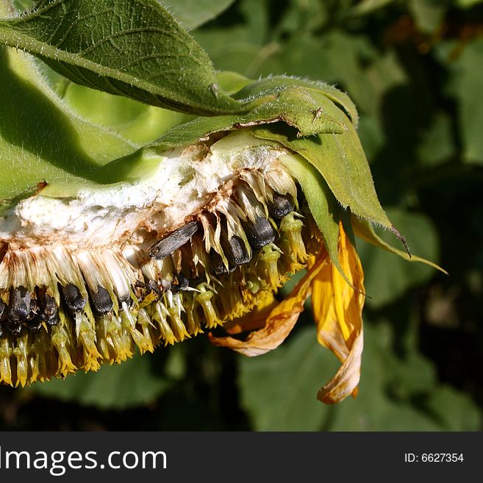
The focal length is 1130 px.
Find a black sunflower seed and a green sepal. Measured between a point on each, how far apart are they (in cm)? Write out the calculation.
Black sunflower seed: pixel (173, 241), depth: about 23.5 cm
Green sepal: pixel (381, 244), depth: about 23.7 cm
Gap across the image: about 4.4 cm
Depth gap = 23.7 - 23.5 = 0.2 cm
Distance = sqrt(gap across the image^2 + depth gap^2) = sqrt(4.4^2 + 0.2^2) = 4.4 cm
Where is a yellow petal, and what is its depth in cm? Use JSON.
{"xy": [341, 318], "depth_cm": 25.2}
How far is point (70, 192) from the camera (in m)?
0.220
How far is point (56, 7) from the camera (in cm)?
21.8
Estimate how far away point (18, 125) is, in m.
0.236
